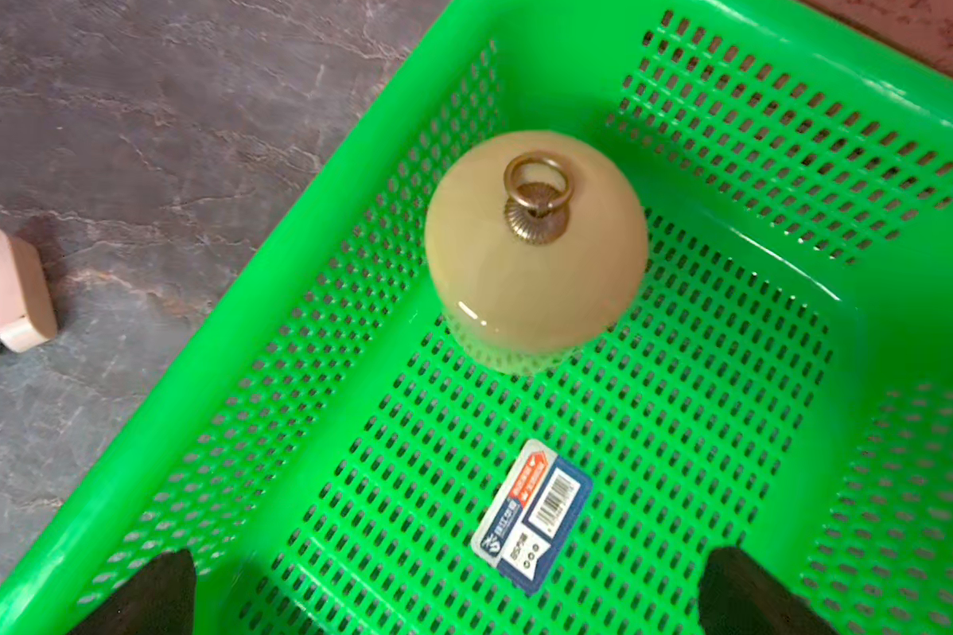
What's the horizontal offset of the beige round ceramic tea canister from the tool tip in this view (m)? Format: JSON Count right as positive.
=> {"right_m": 0.032}
Looking at this wrist-camera photo, should the end effector go up or down to be pointed right at the beige round ceramic tea canister? Format: JSON
=> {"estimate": "up"}
How far does the TCP still need to travel forward to reach the level of the beige round ceramic tea canister (m)? Format: JSON
=> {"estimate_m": 0.112}
